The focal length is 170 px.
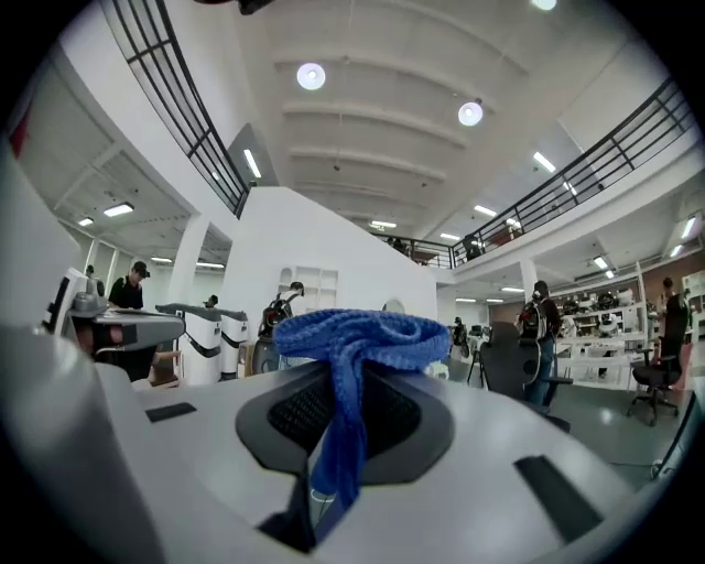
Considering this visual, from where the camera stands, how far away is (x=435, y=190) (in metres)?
5.128

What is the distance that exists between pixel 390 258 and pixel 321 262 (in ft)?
4.062

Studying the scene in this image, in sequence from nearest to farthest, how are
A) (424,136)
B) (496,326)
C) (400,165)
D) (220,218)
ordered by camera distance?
(496,326), (220,218), (424,136), (400,165)

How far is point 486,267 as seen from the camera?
11.302 feet

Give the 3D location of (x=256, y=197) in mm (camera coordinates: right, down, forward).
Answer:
(-1988, -1682, 2939)

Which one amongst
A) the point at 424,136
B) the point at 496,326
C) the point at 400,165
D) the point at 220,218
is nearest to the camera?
the point at 496,326

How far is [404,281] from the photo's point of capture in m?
2.917

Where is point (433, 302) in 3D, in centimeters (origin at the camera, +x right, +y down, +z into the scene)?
(153.3, 43.6, 297.3)

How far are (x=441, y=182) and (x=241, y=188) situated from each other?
5860mm

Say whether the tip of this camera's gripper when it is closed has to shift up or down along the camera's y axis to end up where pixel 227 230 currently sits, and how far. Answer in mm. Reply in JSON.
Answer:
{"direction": "up", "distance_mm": 920}

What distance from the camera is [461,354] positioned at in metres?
3.996

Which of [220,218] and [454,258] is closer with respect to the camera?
[220,218]

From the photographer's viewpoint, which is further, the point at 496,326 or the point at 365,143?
the point at 365,143

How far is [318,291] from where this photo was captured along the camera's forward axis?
8.426 ft

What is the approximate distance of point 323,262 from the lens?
2.686m

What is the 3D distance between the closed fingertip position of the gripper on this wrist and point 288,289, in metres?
2.562

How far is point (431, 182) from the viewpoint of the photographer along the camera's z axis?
485.1 cm

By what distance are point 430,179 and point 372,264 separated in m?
4.243

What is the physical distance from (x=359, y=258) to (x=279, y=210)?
1.779 meters

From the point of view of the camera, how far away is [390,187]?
5.404 meters

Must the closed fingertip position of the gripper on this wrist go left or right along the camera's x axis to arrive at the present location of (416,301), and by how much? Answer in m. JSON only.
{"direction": "right", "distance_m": 1.168}

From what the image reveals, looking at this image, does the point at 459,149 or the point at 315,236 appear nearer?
the point at 315,236

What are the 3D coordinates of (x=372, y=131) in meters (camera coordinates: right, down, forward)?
(0.535, -3.974, 3.585)

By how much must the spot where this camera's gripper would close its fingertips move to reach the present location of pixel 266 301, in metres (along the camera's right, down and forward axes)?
(-1.325, 0.281, 2.266)

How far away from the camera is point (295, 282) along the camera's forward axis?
2420 millimetres

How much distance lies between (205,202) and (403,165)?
5.152 meters

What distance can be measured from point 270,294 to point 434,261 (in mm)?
4693
